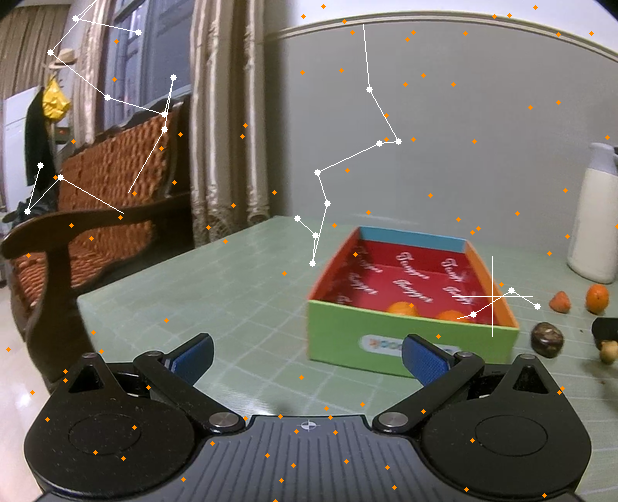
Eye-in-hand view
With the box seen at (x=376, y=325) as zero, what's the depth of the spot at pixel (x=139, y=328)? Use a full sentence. Along the optical axis, the spot at pixel (x=139, y=328) lies beyond the box seen at (x=376, y=325) by 62mm.
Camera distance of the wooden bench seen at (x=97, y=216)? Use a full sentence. The wooden bench seen at (x=97, y=216) sits 522mm from the camera.
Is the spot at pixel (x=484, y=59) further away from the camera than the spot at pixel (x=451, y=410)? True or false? true
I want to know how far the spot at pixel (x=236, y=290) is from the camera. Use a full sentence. In this image, the depth of the spot at pixel (x=236, y=290) is roughly 352mm.
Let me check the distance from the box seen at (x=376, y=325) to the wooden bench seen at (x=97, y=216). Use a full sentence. Measured point to point, the box seen at (x=376, y=325) and the wooden bench seen at (x=97, y=216) are 639mm apart.
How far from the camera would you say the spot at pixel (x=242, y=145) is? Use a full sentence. In camera coordinates, the spot at pixel (x=242, y=145) has a depth of 713mm.
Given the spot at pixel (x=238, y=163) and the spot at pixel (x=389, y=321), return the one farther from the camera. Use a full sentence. Between the spot at pixel (x=389, y=321) and the spot at pixel (x=238, y=163), the one that lies farther from the camera is the spot at pixel (x=238, y=163).
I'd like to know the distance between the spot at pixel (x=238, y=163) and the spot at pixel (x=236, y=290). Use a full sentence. The distance from the spot at pixel (x=238, y=163) to the spot at pixel (x=236, y=290) is 492mm.
